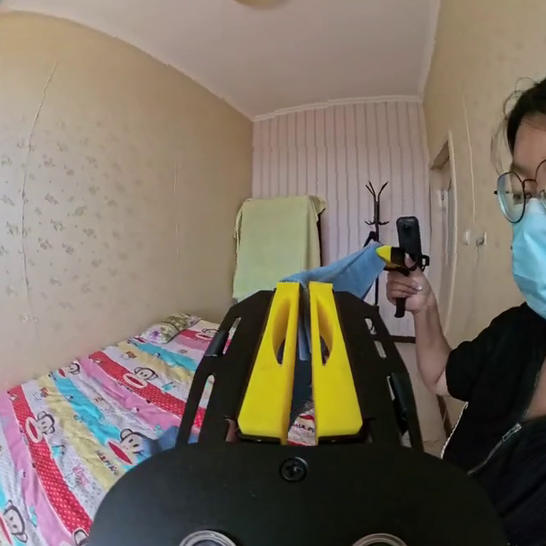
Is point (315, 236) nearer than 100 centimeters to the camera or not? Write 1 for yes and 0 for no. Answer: 0
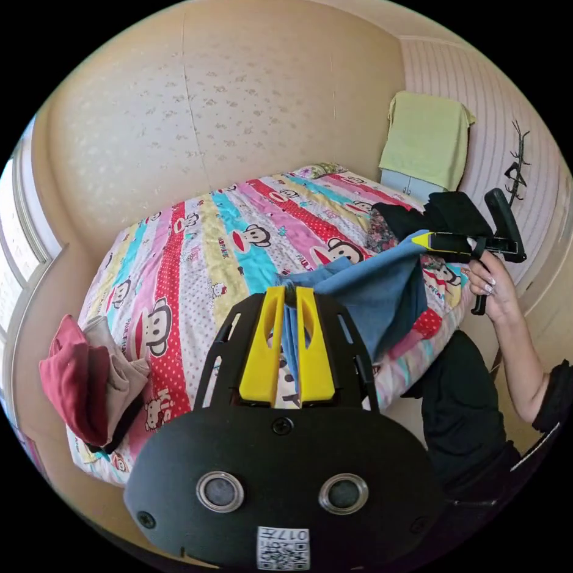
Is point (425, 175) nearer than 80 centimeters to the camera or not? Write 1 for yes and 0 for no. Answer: 0
